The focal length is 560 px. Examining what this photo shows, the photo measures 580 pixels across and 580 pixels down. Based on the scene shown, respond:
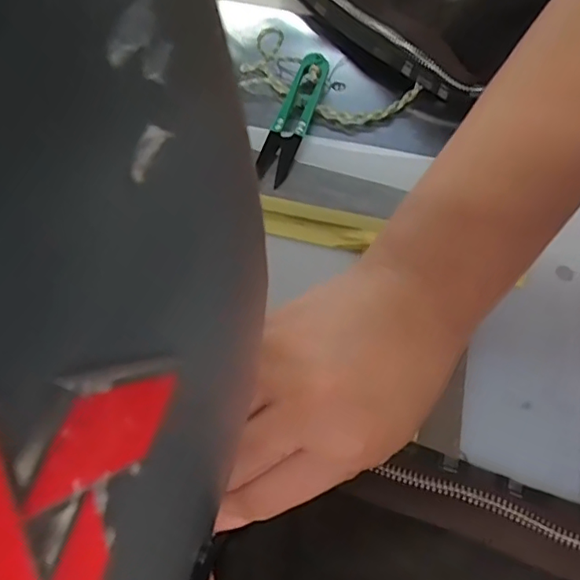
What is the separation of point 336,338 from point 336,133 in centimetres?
19.2

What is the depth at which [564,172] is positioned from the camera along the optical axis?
0.23 m

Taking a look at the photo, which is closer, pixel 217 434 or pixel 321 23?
pixel 217 434

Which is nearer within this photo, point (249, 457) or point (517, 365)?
point (249, 457)

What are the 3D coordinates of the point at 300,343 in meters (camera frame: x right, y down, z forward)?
(0.004, 0.020, 0.204)

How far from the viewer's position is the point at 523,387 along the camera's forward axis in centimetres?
27.3

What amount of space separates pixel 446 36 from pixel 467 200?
0.17 m

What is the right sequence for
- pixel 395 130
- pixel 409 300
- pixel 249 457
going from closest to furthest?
pixel 249 457 < pixel 409 300 < pixel 395 130

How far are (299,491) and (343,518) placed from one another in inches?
1.74

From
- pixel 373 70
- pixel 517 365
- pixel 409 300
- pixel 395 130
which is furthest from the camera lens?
pixel 373 70

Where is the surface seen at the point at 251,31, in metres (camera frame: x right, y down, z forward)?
(-0.029, -0.194, 0.420)

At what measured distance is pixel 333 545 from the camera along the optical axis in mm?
230

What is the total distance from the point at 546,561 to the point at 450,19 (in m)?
0.30

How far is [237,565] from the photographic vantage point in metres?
0.23

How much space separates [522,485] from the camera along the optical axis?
0.25 m

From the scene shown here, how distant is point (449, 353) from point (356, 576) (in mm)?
97

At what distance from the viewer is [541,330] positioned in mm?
298

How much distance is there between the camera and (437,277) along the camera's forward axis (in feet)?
0.74

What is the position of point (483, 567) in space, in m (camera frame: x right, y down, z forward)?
(0.077, 0.111, 0.224)

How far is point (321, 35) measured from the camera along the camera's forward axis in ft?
1.34

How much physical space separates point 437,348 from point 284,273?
0.11 m

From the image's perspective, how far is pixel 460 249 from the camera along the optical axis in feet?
0.75

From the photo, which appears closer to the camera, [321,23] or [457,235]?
[457,235]
